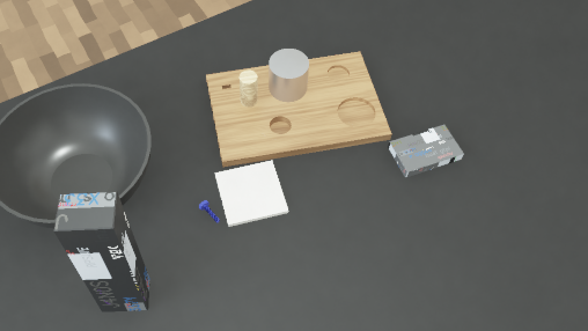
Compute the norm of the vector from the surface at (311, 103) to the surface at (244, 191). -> approximately 11.9 cm
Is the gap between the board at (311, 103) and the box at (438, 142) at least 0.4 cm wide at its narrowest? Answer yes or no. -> yes
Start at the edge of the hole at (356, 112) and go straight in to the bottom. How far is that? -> approximately 0.5 cm
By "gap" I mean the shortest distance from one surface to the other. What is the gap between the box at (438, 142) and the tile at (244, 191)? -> approximately 11.3 cm
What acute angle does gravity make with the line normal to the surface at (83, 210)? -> approximately 0 deg
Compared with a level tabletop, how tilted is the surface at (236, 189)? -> approximately 0 deg
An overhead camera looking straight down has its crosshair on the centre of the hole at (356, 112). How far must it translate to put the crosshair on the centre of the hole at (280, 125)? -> approximately 7.8 cm
